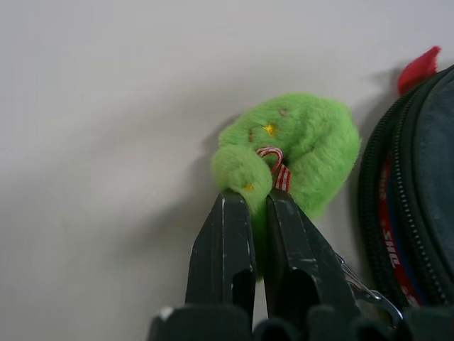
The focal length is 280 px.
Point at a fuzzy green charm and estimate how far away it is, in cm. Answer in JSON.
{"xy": [301, 138], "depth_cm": 10.4}
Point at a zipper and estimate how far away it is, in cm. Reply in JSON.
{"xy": [397, 192], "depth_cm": 10.5}
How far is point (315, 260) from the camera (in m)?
0.063
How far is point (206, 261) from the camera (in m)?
0.063
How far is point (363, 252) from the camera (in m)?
0.118
